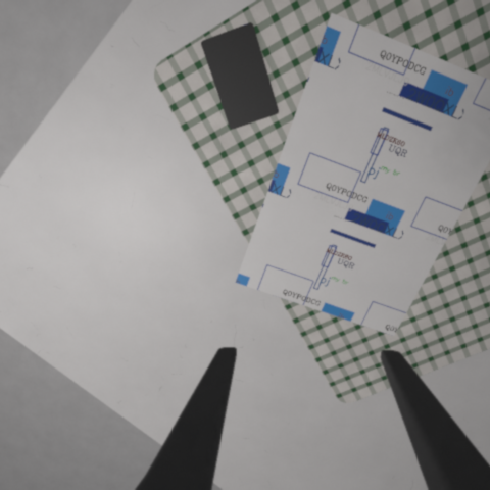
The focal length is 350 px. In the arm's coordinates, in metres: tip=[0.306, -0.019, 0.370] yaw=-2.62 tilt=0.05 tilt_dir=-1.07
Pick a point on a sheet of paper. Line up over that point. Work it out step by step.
Sheet of paper: pixel (373, 176)
Going straight down, the gripper lands at: (292, 203)
Offset right in the image ~ 0.087 m
Offset up in the image ~ 0.031 m
Image right, in the arm's axes = (cos(yaw), sin(yaw)) = (cos(-2.62), sin(-2.62)) = (-0.867, -0.498)
Image up, in the arm's axes = (-sin(yaw), cos(yaw)) = (0.498, -0.867)
Move = offset right * image right + offset up * image up = 0.087 * (-0.867, -0.498) + 0.031 * (0.498, -0.867) = (-0.060, -0.070) m
Goal = tip + move = (0.306, -0.019) + (-0.060, -0.070) = (0.246, -0.089) m
Length of the move = sqrt((-0.060)**2 + (-0.070)**2) = 0.092 m
Lined up before the move (within 0.02 m)? 0.092 >= 0.02, so no
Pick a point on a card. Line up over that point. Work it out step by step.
Card: pixel (240, 76)
Going straight down, the gripper lands at: (292, 203)
Offset right in the image ~ -0.054 m
Offset up in the image ~ 0.128 m
Image right, in the arm's axes = (cos(yaw), sin(yaw)) = (cos(-2.62), sin(-2.62)) = (-0.867, -0.498)
Image up, in the arm's axes = (-sin(yaw), cos(yaw)) = (0.498, -0.867)
Move = offset right * image right + offset up * image up = -0.054 * (-0.867, -0.498) + 0.128 * (0.498, -0.867) = (0.111, -0.084) m
Goal = tip + move = (0.306, -0.019) + (0.111, -0.084) = (0.417, -0.103) m
Length of the move = sqrt(0.111**2 + (-0.084)**2) = 0.139 m
Lined up before the move (within 0.02 m)? 0.139 >= 0.02, so no
